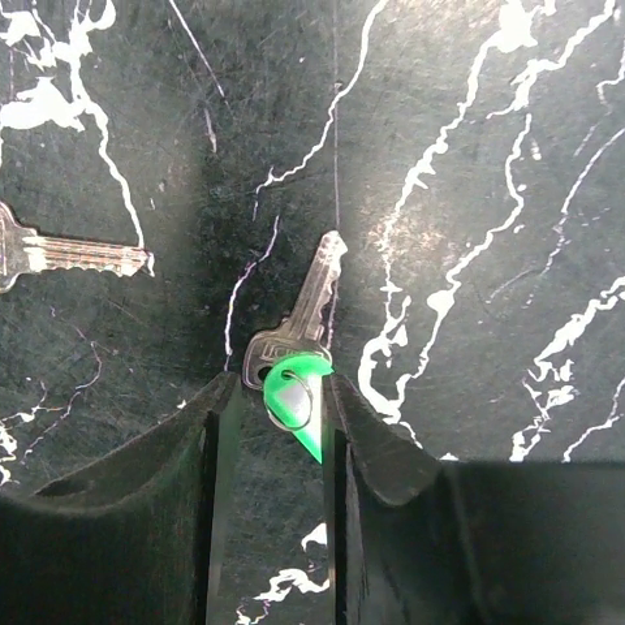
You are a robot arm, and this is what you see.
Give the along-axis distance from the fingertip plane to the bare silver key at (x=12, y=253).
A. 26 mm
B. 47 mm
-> A. 26 mm
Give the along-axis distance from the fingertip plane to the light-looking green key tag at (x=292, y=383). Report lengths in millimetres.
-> 9 mm
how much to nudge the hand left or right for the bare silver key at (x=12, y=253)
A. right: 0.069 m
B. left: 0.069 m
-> B. left: 0.069 m
